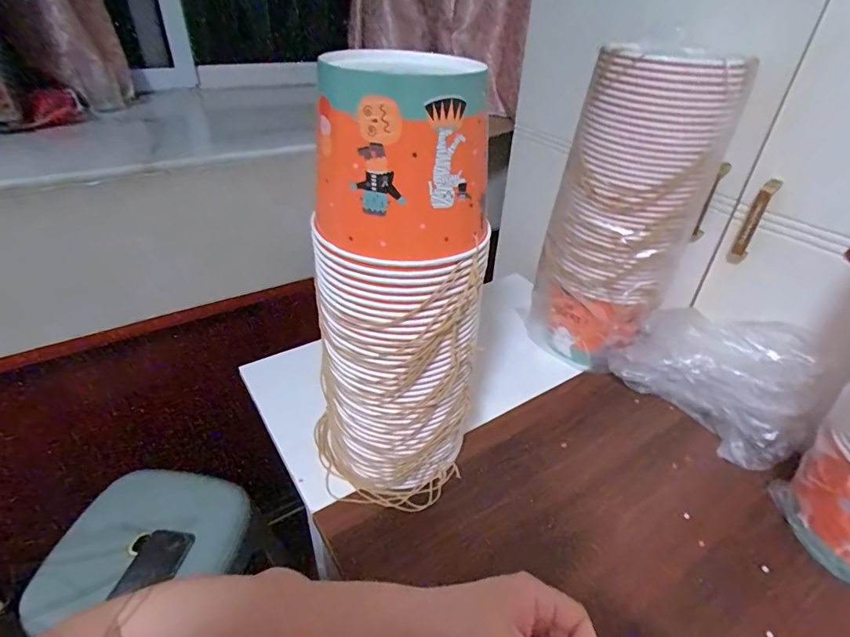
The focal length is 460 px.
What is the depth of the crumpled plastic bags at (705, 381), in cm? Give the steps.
Edge pixels: (608, 366), (819, 366)
Physical span ~ 28.5 cm
Span in pixels = 819 - 608 = 211 px
Depth = focal length * physical span / span in pixels = 460 * 28.5 / 211 = 62.1 cm
